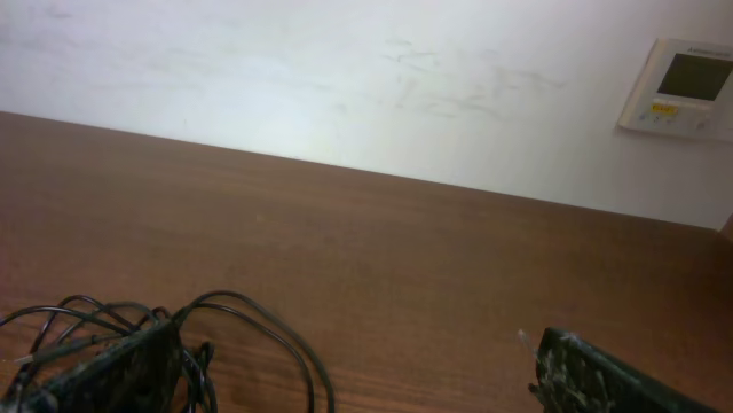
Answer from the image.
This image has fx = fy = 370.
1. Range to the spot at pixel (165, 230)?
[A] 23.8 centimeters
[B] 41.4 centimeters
[B] 41.4 centimeters
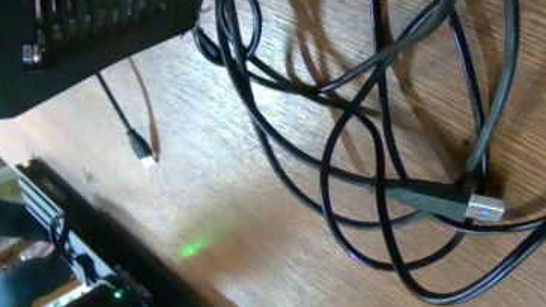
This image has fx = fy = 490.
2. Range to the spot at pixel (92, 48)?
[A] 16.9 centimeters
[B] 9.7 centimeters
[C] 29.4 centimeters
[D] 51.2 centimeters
[A] 16.9 centimeters
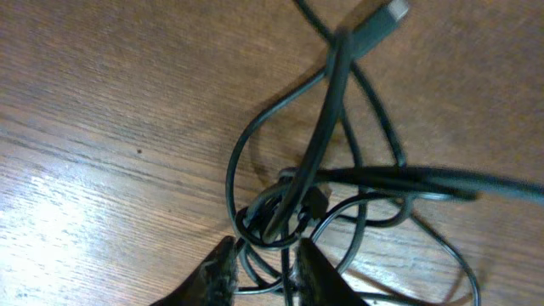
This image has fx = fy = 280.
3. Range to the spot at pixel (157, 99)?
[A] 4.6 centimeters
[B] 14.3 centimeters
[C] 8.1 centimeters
[B] 14.3 centimeters
